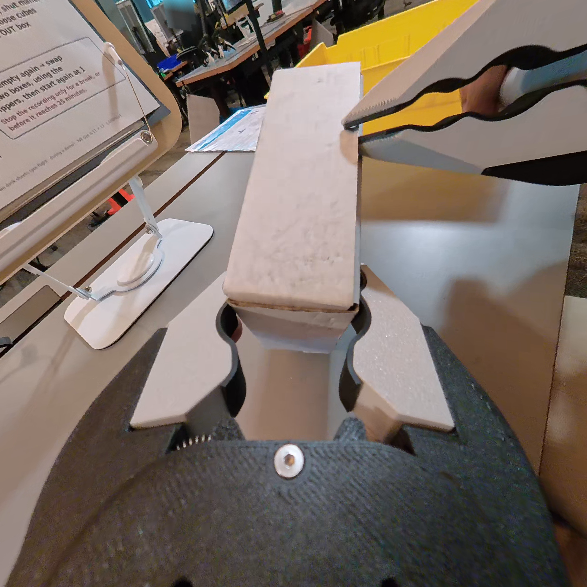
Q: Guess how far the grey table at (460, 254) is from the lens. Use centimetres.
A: 21.8cm.
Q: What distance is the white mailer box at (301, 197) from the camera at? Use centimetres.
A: 10.6cm.
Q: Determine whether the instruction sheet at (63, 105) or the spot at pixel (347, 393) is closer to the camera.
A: The spot at pixel (347, 393).
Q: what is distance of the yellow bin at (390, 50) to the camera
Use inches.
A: 15.6in.
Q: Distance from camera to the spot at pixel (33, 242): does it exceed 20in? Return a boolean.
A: False
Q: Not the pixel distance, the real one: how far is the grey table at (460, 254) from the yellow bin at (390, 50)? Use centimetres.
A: 39.6cm.
